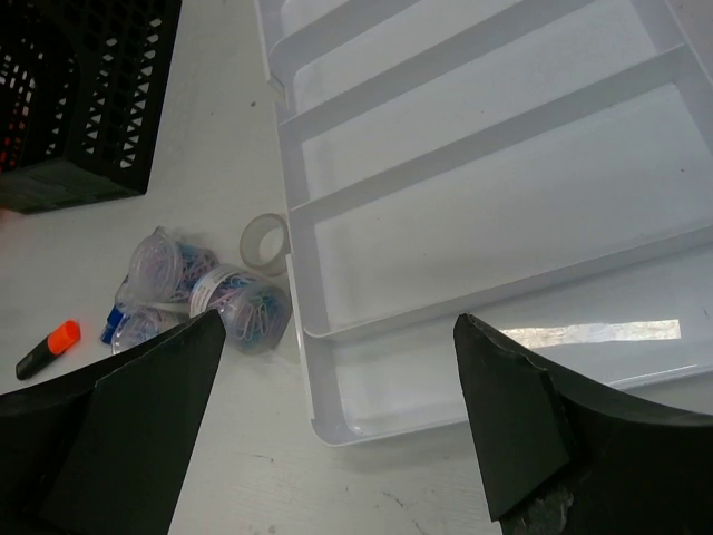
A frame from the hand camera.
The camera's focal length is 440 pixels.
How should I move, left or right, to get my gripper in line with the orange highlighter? Left
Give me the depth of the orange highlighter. 468 mm
